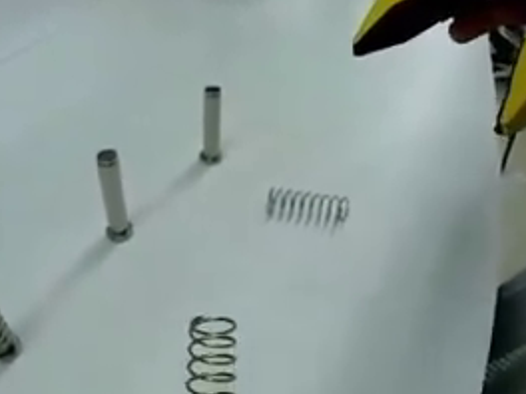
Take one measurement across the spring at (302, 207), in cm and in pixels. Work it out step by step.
True size ≈ 5.4 cm
Edge pixels: (268, 203), (347, 214)
Size in pixels = √((347 − 268)² + (214 − 203)²) = 80 px
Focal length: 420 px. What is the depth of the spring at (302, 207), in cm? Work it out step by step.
Depth = focal length × true size / size in pixels = 420 × 5.4 / 80 = 28.4 cm
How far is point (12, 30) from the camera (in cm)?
54.3
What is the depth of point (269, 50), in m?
0.465
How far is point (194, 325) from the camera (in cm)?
21.3
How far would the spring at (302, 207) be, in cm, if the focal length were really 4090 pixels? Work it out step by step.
Depth = focal length × true size / size in pixels = 4090 × 5.4 / 80 = 276.1 cm
